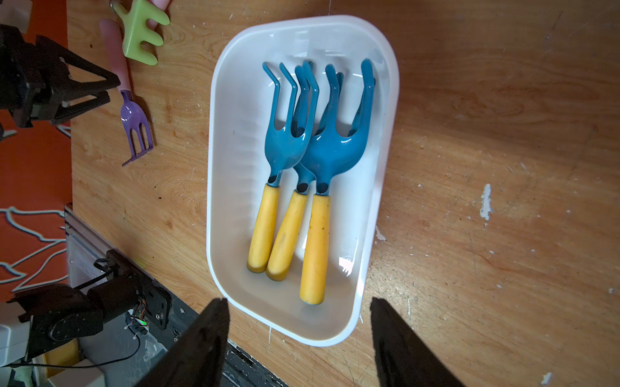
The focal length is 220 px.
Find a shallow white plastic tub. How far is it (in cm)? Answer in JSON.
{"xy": [336, 41], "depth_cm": 16.7}
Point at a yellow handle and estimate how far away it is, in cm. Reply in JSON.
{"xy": [317, 243], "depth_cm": 21.0}
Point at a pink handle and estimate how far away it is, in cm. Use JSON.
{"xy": [108, 27], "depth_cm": 34.0}
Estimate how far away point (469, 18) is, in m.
0.169
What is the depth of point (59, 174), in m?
0.519
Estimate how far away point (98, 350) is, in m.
0.554
